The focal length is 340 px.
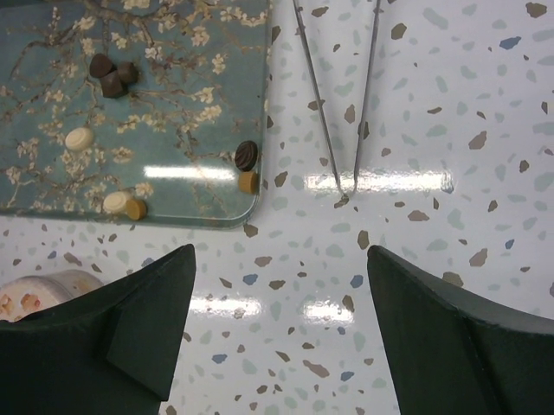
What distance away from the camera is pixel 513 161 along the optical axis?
1.109 feet

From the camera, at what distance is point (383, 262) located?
5.00 inches

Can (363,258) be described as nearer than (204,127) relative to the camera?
Yes

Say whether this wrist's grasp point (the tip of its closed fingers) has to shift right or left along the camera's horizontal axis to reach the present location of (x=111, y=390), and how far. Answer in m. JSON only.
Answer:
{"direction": "left", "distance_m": 0.038}

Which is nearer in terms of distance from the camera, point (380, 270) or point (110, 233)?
point (380, 270)

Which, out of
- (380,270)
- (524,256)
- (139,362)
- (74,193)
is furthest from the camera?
(74,193)

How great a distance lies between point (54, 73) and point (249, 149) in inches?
12.11

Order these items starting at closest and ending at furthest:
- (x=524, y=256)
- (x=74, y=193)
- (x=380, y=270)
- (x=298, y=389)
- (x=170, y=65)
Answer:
(x=380, y=270)
(x=524, y=256)
(x=298, y=389)
(x=170, y=65)
(x=74, y=193)

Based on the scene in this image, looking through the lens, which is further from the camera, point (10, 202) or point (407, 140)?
point (10, 202)

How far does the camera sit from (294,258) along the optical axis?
15.15 inches

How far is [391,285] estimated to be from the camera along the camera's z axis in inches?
4.59

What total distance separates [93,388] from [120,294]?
0.94 inches

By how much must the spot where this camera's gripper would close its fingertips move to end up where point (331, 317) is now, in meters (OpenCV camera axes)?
(0.053, 0.098, 0.225)

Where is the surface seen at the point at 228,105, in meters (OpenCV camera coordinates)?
(-0.066, -0.127, 0.401)

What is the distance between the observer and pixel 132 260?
43.1 centimetres

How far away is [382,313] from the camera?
0.127 m

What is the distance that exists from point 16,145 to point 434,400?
0.581m

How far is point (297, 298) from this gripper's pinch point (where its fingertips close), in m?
0.247

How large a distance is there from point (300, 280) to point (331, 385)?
0.119 metres

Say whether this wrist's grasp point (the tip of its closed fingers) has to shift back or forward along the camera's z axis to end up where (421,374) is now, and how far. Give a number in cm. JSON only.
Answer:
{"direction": "back", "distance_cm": 5.8}

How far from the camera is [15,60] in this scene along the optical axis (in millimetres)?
472

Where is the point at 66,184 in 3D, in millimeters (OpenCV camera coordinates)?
(-290, -38, 449)

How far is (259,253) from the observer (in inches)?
15.51

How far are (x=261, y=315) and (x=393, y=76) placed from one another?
0.303 metres

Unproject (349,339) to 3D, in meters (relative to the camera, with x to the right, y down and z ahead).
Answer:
(0.071, 0.138, 0.369)

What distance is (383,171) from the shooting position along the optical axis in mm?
366

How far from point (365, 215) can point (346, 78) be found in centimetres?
15.4
